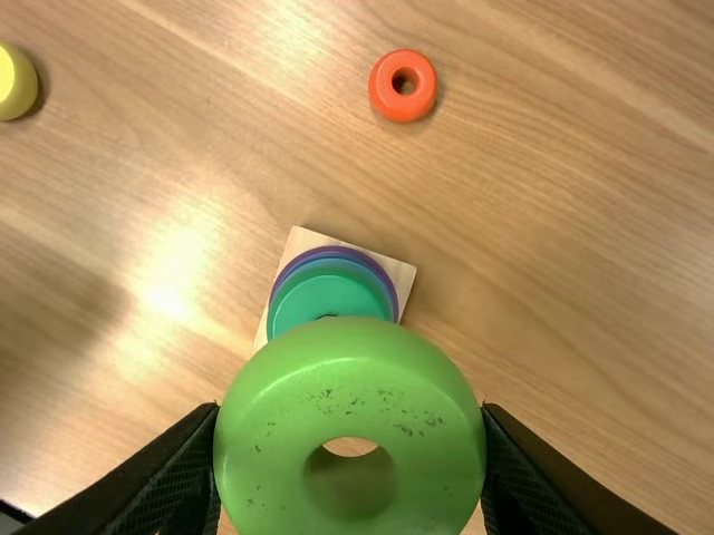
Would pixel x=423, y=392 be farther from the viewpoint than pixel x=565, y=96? nope
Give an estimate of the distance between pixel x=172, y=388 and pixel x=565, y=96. The 3D distance between pixel x=172, y=388 and pixel x=565, y=96 comes to 0.331 m.
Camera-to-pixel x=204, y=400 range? Measured from the camera, pixel x=204, y=400 is 0.297 m away.
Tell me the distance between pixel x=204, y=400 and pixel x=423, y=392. The straight-line distance between pixel x=204, y=400 and pixel x=423, y=392 is 0.260 m.
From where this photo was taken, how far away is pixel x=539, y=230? The camera is separated from pixel x=539, y=230 by 0.292 m.
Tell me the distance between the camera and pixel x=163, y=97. The distance between the lens and pixel x=163, y=97 is 0.285 m.
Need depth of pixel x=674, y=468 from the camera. The picture puts pixel x=674, y=468 at a depth of 0.303 m.
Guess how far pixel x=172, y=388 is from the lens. The depth of pixel x=172, y=388 is 0.297 m.
